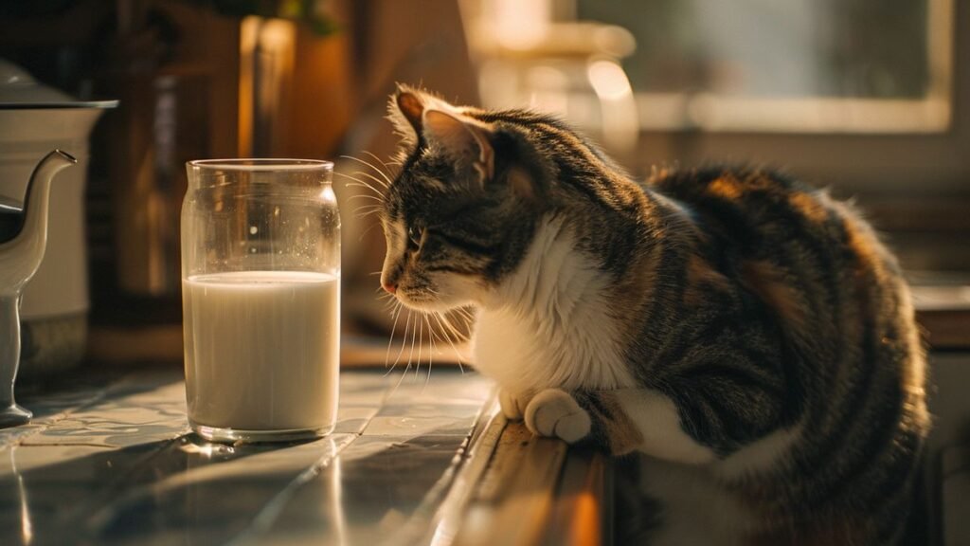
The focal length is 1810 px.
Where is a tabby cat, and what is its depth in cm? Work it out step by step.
Location: (673, 323)
Edge pixels: (393, 118), (917, 467)
Apparent size = sqrt((917 - 393)**2 + (467 - 118)**2) = 630 px
Actual size ~ 32.2 cm
Distance from the camera = focal length * actual size / apparent size = 1810 * 32.2 / 630 = 92.5 cm
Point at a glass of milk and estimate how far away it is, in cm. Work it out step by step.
Location: (260, 300)
Edge pixels: (259, 159), (260, 441)
Apparent size = sqrt((260 - 259)**2 + (441 - 159)**2) = 282 px
Actual size ~ 13.3 cm
Distance from the camera = focal length * actual size / apparent size = 1810 * 13.3 / 282 = 85.4 cm
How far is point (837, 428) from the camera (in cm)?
97.1
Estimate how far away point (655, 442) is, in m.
0.873
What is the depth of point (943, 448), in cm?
120.2
